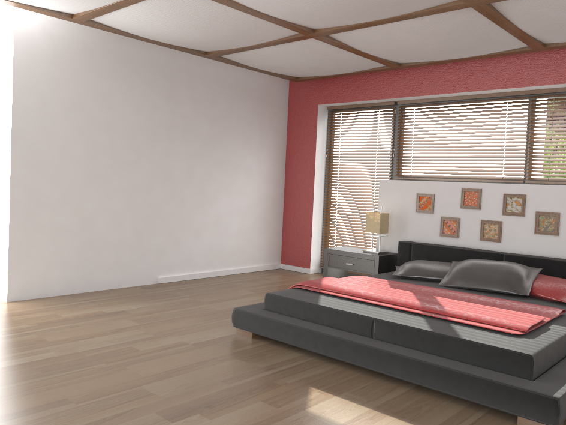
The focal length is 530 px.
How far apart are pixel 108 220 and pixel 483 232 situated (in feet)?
11.8

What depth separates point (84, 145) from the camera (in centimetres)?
489

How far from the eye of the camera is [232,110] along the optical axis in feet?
20.3

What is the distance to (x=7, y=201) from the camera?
4.48 m

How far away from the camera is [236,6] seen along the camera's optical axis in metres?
3.83

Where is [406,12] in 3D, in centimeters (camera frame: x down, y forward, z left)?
(-144, 381, -89)

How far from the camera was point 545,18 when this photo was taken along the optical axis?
373 cm

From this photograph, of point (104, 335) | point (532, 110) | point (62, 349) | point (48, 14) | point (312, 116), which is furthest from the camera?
point (312, 116)

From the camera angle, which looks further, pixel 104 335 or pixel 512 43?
pixel 512 43

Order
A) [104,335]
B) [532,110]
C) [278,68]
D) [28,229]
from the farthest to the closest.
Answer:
1. [278,68]
2. [532,110]
3. [28,229]
4. [104,335]

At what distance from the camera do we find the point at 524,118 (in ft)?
16.9

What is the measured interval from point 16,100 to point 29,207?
2.95 ft

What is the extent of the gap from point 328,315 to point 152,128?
2.97 m

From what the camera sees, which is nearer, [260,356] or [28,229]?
[260,356]

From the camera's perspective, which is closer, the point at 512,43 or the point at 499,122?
the point at 512,43

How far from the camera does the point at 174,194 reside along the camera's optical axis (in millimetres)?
5669

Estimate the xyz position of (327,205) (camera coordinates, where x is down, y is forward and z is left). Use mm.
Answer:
(-87, 6749, -560)

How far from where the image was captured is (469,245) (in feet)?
17.0

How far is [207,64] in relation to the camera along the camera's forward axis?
588cm

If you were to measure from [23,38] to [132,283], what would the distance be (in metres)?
2.45

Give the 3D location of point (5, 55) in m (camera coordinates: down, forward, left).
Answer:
(-1.33, 4.49, 2.34)

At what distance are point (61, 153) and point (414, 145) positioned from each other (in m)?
3.65

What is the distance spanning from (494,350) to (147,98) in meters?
4.03
